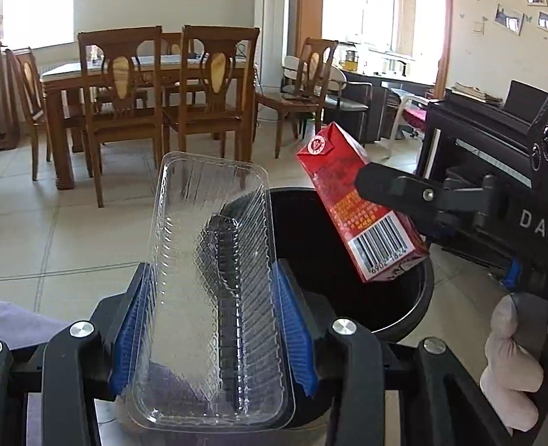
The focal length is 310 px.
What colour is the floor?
The floor is a pale beige or off-white.
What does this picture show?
Black robotic grippers hold a clear plastic container and a small carton over a round black bin, with a dining table and chairs in the background.
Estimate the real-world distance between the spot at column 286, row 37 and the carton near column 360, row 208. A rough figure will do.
Around 12 feet
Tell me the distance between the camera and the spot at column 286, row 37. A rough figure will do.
Around 11 feet
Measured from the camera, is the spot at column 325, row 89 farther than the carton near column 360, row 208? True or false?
True
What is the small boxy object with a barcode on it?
A carton
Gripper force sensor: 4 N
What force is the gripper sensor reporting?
4 N
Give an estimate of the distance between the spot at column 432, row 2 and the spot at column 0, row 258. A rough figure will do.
Around 19 feet
